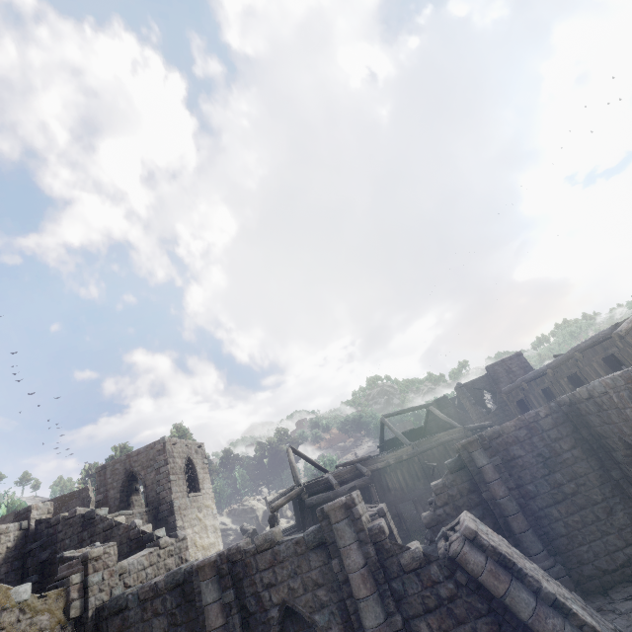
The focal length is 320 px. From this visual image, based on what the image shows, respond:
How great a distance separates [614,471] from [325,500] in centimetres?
1501

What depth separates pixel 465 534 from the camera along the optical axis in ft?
28.8

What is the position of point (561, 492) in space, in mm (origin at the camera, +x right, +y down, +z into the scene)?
(9792, 7034, 12609)

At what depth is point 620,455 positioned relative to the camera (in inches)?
458

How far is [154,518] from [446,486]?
20022 mm

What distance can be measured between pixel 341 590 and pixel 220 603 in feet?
12.3

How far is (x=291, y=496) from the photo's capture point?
20828 mm

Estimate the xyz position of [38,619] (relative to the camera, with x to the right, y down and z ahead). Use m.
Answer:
(-8.57, 9.36, 9.74)

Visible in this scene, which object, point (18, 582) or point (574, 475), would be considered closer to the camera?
point (574, 475)

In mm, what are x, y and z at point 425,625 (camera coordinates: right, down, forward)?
(2932, 8320, 8492)

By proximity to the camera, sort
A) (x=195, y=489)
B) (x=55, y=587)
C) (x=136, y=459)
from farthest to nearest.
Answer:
1. (x=195, y=489)
2. (x=136, y=459)
3. (x=55, y=587)

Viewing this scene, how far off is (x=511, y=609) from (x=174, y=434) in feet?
185

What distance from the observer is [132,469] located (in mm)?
24094

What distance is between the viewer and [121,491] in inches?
928

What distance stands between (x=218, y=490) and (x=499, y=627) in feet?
189

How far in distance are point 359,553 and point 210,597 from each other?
15.9 ft

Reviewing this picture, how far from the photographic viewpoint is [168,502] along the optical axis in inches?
890

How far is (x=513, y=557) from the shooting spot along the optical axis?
855 cm

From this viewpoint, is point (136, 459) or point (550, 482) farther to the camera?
point (136, 459)

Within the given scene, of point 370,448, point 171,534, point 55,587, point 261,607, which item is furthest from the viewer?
point 370,448

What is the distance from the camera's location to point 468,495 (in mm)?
13398

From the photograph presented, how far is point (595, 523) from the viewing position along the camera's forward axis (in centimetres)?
1197

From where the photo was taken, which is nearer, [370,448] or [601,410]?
[601,410]
